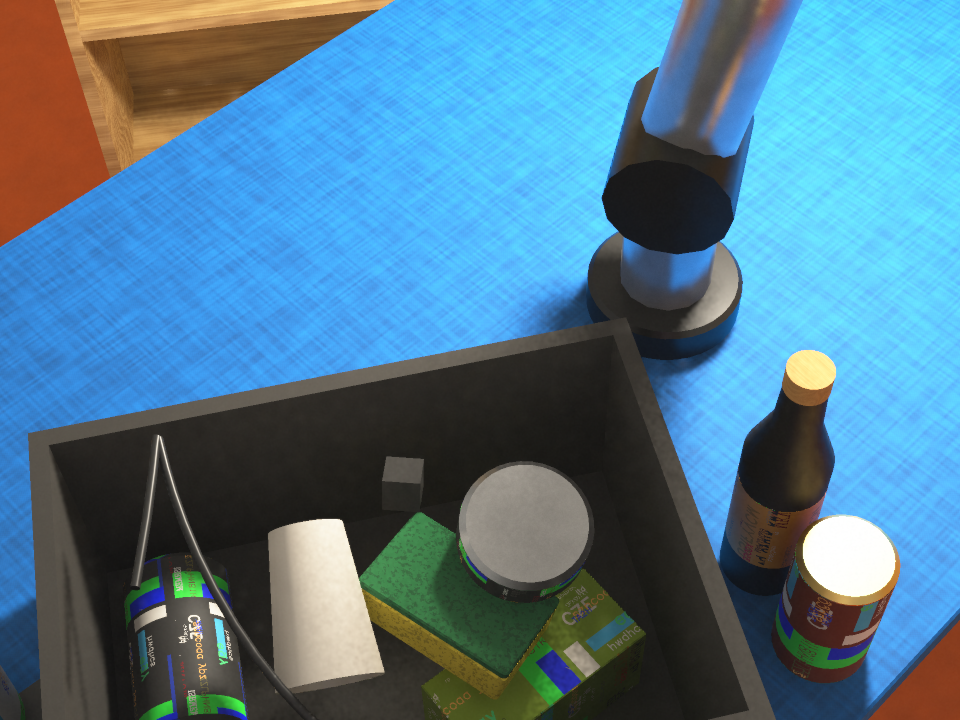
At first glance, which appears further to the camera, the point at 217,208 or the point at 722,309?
the point at 217,208

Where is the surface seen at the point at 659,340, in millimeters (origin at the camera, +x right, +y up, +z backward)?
(142, 15, -1161)

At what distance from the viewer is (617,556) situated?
1.073 metres

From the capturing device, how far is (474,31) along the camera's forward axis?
56.38 inches

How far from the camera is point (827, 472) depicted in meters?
0.949

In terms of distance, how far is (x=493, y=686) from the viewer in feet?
2.956

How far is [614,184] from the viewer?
1.052 meters

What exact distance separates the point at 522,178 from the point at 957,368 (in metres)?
0.406

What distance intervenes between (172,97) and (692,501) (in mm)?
1469

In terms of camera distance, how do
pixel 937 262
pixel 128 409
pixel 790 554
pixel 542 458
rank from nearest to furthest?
pixel 790 554, pixel 542 458, pixel 128 409, pixel 937 262

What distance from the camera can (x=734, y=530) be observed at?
1018 mm

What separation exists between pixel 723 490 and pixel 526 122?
42.4 cm

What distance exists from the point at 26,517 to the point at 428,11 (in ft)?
2.117

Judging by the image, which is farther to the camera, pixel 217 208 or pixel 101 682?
pixel 217 208

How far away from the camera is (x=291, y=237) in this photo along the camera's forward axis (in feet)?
4.180

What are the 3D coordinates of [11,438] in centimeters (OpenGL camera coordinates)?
(-36.7, -6.1, -115.2)

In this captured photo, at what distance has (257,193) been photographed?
1.307 m
